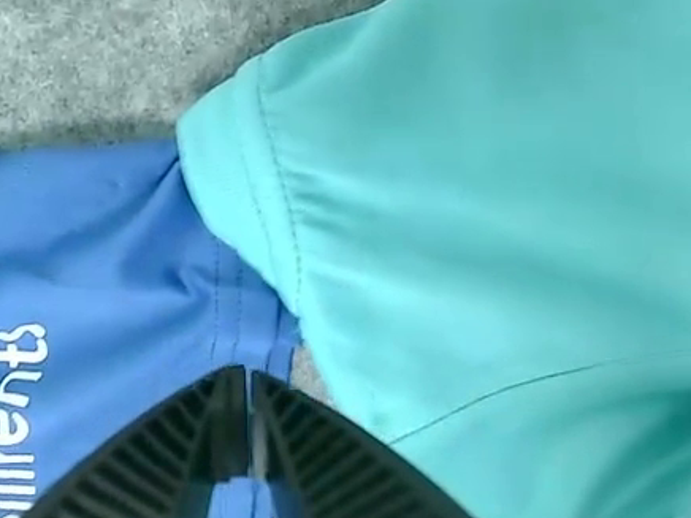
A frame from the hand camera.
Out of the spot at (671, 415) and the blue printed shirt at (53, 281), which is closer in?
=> The blue printed shirt at (53, 281) is nearer the lens.
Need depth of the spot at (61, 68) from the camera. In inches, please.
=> Roughly 7.6 in from the viewpoint.
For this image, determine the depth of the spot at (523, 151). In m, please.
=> Close to 0.207 m.
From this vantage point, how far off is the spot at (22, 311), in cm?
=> I'd say 20.0 cm.
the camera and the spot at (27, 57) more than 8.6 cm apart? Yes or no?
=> yes
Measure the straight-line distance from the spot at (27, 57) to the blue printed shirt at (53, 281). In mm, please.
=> The distance is about 62 mm.
